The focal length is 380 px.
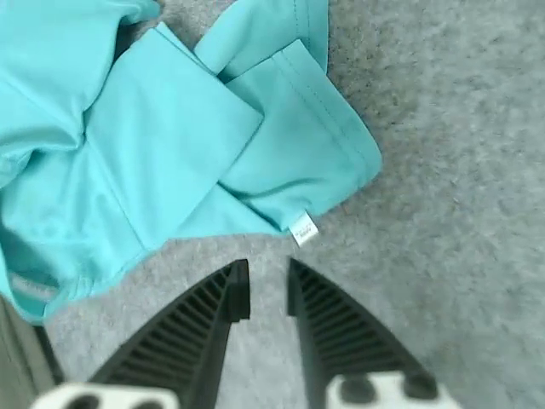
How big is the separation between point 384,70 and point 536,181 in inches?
4.19

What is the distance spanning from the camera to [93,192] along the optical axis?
0.229 meters

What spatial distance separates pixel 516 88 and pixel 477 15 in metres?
0.047

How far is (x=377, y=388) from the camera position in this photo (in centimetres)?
7.5

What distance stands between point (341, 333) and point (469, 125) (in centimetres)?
17.6

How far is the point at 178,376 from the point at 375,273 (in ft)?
0.554

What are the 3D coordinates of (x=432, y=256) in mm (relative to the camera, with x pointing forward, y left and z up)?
(225, -94, -30)

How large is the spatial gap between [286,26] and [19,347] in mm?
253

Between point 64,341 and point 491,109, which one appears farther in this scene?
point 64,341

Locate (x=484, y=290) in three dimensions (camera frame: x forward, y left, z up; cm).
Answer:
(22.3, -12.3, -5.0)

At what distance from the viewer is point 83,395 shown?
7.2 centimetres

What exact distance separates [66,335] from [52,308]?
0.038 metres

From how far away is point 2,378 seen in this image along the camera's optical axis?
0.790 ft

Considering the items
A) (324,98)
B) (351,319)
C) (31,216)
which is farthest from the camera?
(31,216)

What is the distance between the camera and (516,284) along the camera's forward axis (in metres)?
0.221

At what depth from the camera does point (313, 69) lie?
0.205 meters

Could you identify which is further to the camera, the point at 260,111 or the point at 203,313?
the point at 260,111

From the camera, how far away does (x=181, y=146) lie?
0.712ft

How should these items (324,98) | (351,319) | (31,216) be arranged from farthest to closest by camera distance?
(31,216)
(324,98)
(351,319)

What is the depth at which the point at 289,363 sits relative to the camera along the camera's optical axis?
0.777 ft

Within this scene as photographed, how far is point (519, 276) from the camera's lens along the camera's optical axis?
0.221m

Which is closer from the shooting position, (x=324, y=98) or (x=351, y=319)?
(x=351, y=319)

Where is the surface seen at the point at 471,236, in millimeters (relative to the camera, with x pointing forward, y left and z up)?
(223, -116, -18)
